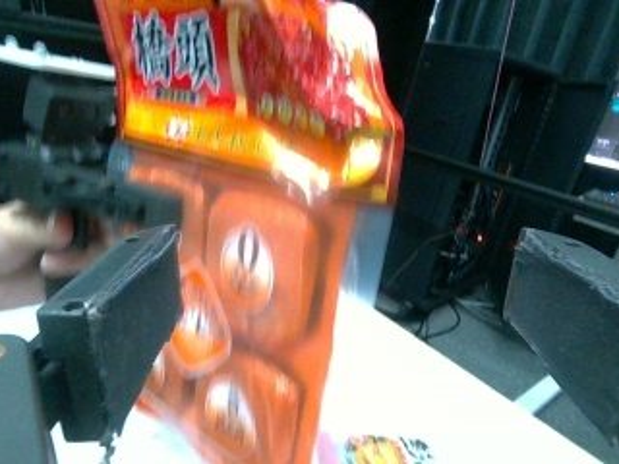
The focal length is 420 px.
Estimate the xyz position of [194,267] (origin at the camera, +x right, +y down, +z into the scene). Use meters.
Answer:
(-0.058, 0.018, 0.212)

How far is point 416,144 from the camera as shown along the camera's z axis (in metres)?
1.681

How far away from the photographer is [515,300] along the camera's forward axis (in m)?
0.094

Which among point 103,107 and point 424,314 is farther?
point 424,314

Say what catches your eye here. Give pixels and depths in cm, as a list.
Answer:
- bag [260, 194]: 18.6 cm

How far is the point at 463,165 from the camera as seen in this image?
4.126 ft

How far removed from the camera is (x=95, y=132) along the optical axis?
0.275 m

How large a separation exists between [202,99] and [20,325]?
49.7 cm

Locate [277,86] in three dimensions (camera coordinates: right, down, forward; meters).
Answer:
(-0.013, -0.060, 0.173)

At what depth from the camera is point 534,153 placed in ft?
6.093

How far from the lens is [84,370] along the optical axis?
6.2 centimetres

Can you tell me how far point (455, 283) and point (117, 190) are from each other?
2.021 meters

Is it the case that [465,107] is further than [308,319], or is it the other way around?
[465,107]

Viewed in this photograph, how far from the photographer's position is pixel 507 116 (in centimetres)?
180.7

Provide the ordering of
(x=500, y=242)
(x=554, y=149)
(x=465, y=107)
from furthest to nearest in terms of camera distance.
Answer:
(x=500, y=242) → (x=554, y=149) → (x=465, y=107)

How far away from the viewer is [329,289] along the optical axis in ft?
0.594

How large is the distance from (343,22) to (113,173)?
156 mm

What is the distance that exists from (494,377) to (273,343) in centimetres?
168.5
